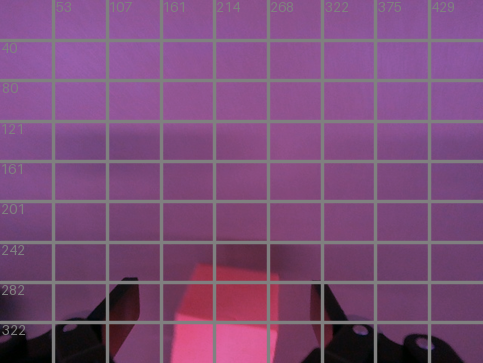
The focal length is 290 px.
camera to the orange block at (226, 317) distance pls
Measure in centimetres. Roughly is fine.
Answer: approx. 17 cm
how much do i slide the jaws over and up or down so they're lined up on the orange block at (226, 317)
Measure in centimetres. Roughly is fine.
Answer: right 0 cm / down 2 cm
